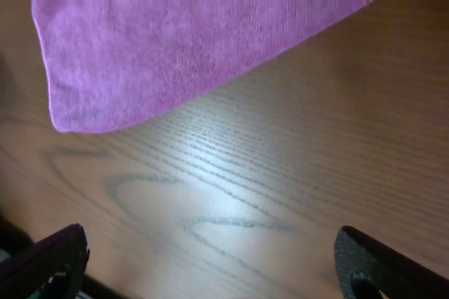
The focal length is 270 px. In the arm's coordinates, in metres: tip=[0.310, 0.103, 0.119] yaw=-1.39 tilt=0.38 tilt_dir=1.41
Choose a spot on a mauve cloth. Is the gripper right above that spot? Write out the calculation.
Mauve cloth: pixel (140, 53)
Where the gripper would land: (267, 146)
Error right in the picture ≈ -0.111 m
Error up in the picture ≈ 0.070 m
Picture right, in the arm's axes = (cos(yaw), sin(yaw)) = (cos(-1.39), sin(-1.39)) = (0.180, -0.984)
Picture up, in the arm's axes = (-sin(yaw), cos(yaw)) = (0.984, 0.180)
Move = error right × picture right + error up × picture up = -0.111 × (0.180, -0.984) + 0.070 × (0.984, 0.180) = (0.049, 0.122) m
Target = tip + move = (0.310, 0.103) + (0.049, 0.122) = (0.359, 0.225) m
Length of the move = √(0.049² + 0.122²) = 0.131 m
Lined up (within 0.02 m)? 0.131 ≥ 0.02, so no
